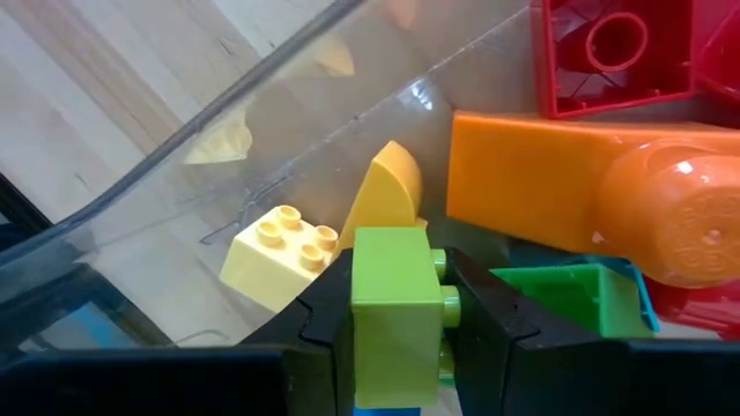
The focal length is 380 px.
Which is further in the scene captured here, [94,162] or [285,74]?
[94,162]

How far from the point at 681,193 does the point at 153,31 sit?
6.73 inches

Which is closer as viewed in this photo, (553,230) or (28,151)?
(553,230)

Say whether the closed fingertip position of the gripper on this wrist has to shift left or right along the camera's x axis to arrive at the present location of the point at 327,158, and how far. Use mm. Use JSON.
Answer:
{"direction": "left", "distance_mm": 26}

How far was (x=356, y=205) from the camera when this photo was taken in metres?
0.113

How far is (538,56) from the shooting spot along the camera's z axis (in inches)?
4.18

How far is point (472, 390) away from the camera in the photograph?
0.254 ft

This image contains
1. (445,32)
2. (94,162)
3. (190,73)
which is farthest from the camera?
(94,162)

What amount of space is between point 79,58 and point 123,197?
6.0 cm

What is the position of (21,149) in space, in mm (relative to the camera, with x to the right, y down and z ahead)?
(-163, -27, 175)

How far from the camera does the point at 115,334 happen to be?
20.2 cm

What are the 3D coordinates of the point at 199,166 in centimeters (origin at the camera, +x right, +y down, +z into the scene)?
(-7.1, -1.7, 15.8)

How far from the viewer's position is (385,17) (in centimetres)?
12.4

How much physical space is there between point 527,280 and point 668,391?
0.058 metres

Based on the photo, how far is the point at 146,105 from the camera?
0.154m

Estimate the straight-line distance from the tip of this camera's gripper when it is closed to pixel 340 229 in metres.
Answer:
0.048

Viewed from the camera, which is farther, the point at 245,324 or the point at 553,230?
the point at 245,324

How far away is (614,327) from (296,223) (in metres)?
0.102

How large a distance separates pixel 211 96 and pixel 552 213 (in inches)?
5.01

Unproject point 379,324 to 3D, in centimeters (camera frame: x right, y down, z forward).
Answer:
(0.2, 2.5, 8.0)

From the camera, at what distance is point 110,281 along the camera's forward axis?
0.190 m

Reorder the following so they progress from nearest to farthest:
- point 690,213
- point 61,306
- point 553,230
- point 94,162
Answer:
point 690,213, point 553,230, point 94,162, point 61,306

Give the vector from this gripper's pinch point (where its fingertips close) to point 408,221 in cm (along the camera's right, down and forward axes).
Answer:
(0.1, -1.4, 0.1)

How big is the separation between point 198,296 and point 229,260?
0.228 ft

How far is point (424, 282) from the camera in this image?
0.279ft

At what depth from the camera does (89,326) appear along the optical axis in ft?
0.671

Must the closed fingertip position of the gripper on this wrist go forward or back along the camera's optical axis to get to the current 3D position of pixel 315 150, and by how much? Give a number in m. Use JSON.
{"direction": "forward", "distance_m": 0.035}
